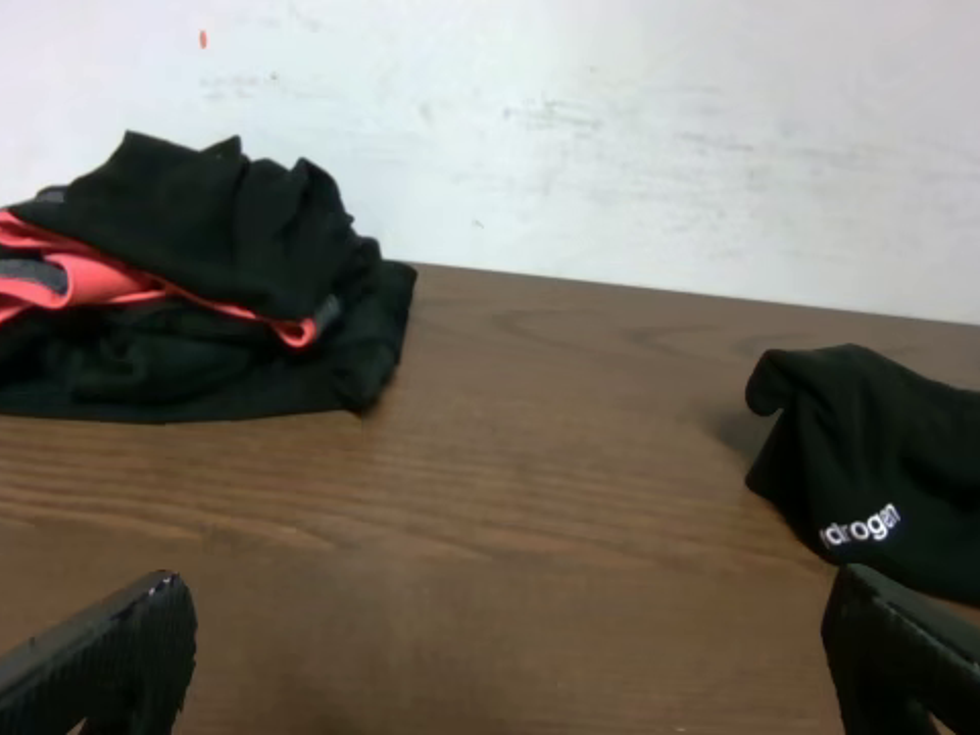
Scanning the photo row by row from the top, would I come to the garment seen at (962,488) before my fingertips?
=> Yes.
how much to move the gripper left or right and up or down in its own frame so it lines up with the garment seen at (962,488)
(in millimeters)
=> The gripper should go 246 millimeters to the right and 137 millimeters down.
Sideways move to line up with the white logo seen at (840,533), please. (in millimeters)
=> Maybe 177 millimeters to the right.
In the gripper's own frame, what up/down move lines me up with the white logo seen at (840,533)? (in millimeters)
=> Shift 154 millimeters down.
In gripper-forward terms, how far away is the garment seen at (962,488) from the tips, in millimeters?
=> 213 millimeters in the pointing direction.
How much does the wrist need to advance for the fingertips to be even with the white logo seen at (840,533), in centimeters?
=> I'd say 19.7 centimeters.
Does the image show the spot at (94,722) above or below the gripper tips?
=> The spot at (94,722) appears below the gripper tips in the image.
